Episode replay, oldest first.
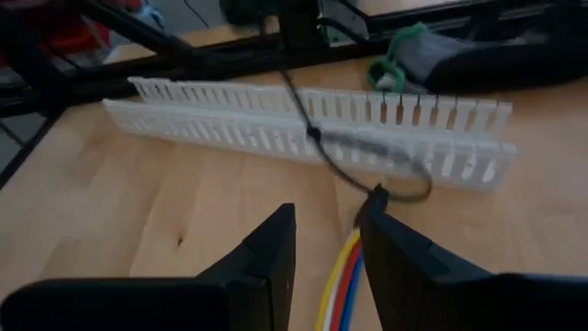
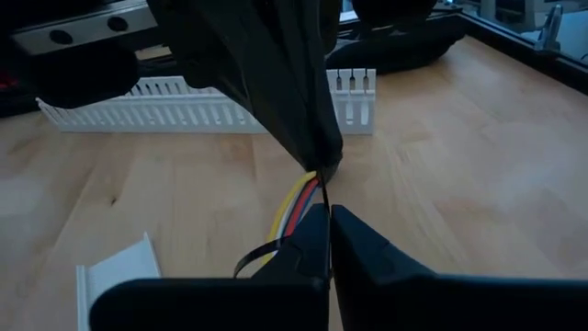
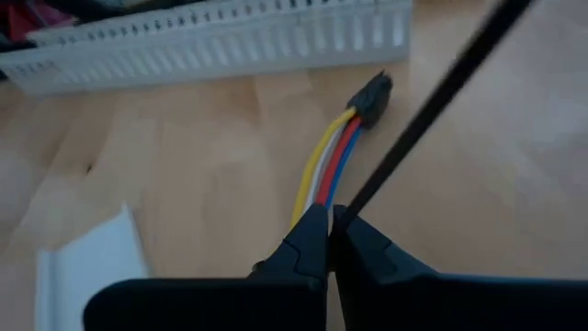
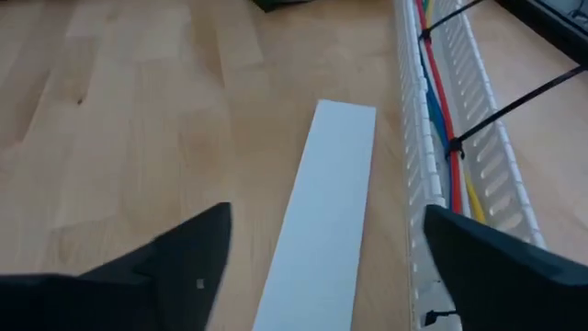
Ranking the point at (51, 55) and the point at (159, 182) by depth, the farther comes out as the point at (51, 55).
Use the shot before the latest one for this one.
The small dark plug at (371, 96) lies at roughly 0.181 meters from the camera.
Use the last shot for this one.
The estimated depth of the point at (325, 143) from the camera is 0.243 meters.
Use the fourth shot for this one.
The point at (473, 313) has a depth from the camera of 0.077 meters.
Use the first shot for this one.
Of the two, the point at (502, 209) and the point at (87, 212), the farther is the point at (87, 212).
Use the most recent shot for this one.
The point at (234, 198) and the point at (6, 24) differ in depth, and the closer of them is the point at (234, 198).
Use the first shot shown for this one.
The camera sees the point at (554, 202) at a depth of 0.215 meters.
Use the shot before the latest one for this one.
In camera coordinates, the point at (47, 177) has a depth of 0.227 meters.
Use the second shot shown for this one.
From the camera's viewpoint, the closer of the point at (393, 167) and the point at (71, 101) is the point at (71, 101).
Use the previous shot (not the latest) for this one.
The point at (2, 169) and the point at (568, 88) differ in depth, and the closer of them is the point at (568, 88).
